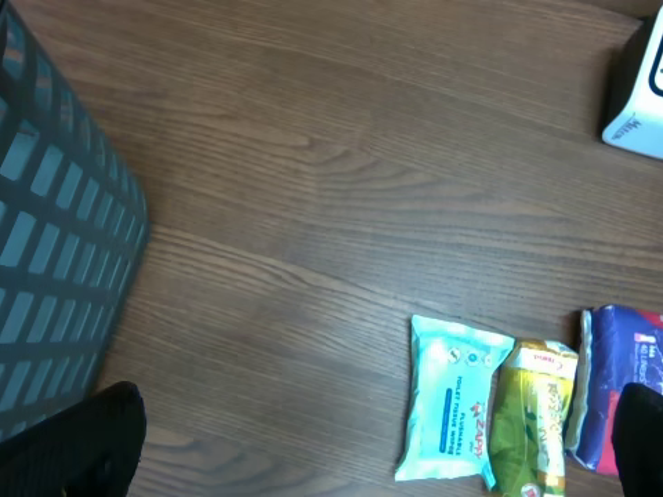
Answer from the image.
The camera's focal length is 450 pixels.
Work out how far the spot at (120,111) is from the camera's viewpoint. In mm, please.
442 mm
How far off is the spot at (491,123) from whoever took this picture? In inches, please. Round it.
17 in
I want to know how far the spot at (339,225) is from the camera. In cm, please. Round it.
42 cm
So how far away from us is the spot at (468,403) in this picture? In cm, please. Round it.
36 cm
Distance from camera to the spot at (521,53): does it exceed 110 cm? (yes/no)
No
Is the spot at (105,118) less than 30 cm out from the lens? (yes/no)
No
